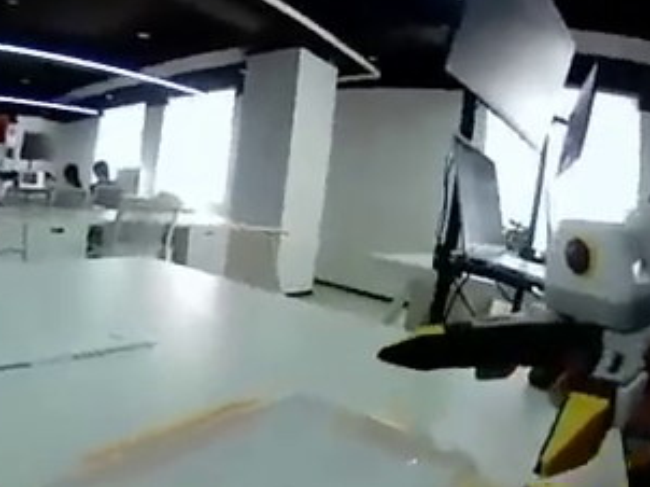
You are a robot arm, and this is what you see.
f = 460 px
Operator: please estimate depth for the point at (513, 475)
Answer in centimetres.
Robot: About 34.7 centimetres.
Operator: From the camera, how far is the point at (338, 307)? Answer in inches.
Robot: About 174.9 inches.
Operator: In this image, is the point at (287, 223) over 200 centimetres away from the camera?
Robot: Yes.
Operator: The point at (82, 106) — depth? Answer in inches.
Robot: About 233.7 inches.
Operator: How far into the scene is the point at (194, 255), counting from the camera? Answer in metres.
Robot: About 3.101 metres.
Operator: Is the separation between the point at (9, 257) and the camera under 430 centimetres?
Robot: Yes.
